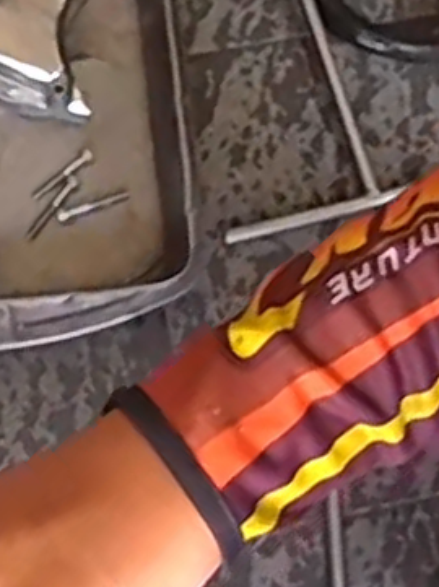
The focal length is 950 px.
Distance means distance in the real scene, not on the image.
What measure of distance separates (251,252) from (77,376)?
129mm

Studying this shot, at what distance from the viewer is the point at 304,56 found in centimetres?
61.0

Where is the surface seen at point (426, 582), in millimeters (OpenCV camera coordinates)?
(115, 161, 559)

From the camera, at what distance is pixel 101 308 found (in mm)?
524

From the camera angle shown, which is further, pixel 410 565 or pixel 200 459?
pixel 410 565

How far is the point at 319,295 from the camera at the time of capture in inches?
10.72

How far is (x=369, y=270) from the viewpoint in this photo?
275 millimetres

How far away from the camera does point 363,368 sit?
268 mm

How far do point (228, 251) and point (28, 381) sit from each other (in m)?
0.143

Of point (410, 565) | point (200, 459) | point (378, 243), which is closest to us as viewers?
point (200, 459)

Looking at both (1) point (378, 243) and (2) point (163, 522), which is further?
(1) point (378, 243)

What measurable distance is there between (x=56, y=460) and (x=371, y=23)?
0.451 meters

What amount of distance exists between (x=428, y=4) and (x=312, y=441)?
449 mm

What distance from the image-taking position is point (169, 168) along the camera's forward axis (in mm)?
585

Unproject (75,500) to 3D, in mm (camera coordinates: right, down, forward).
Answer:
(-37, 52, 244)

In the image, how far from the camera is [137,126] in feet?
1.947

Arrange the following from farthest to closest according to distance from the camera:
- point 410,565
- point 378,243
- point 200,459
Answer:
point 410,565 → point 378,243 → point 200,459

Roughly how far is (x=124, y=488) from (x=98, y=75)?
1.313ft

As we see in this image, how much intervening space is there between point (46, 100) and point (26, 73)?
0.019 m

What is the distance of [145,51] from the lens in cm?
59.5

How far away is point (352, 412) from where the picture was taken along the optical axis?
267 mm

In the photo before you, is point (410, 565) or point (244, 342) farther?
point (410, 565)

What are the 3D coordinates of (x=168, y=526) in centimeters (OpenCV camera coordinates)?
(-1.3, 5.9, 25.0)
